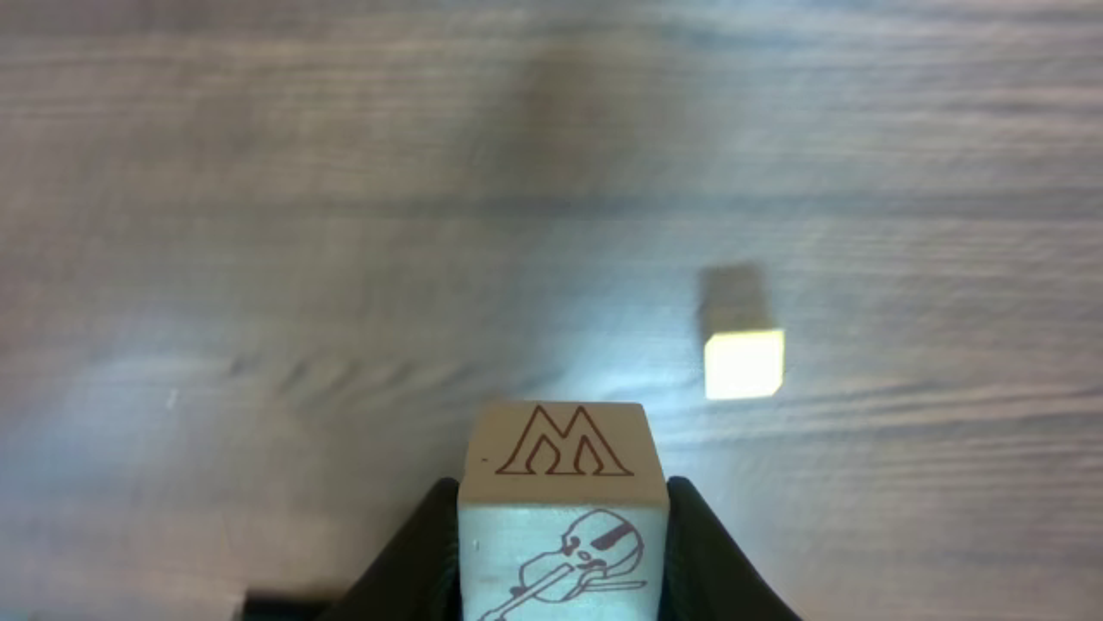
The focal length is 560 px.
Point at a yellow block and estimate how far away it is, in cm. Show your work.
Pixel: (745, 354)
Opposite edges: (705, 364), (783, 364)
Span in the image = 783 - 705 = 78 px
Actual span: about 3.2 cm
Distance = focal length * actual span / span in the image = 560 * 3.2 / 78 = 23.0 cm
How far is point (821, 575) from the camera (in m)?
0.330
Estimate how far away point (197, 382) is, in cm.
32.4
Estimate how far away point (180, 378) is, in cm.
32.5
